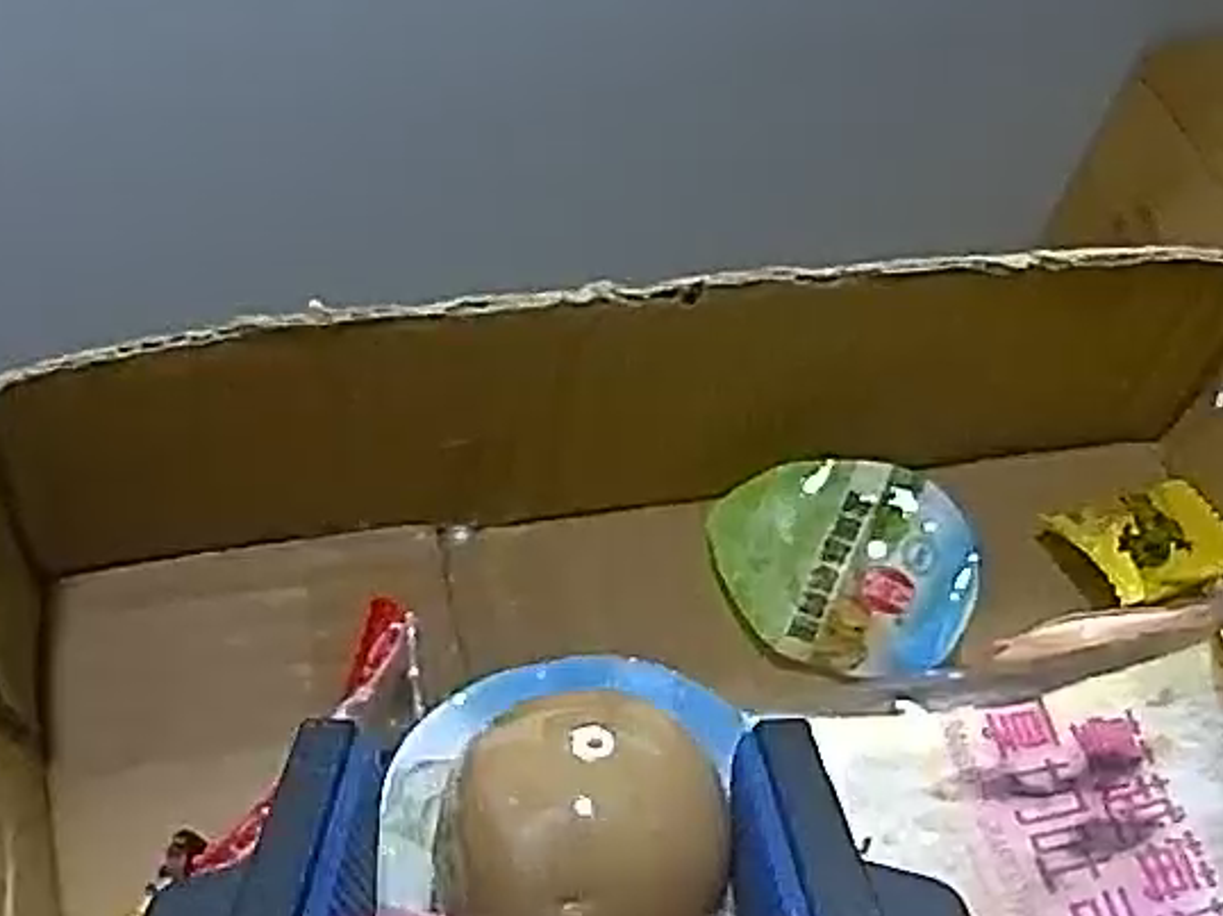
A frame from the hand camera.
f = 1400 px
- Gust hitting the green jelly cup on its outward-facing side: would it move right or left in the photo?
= left
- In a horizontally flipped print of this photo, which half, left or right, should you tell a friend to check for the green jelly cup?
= left
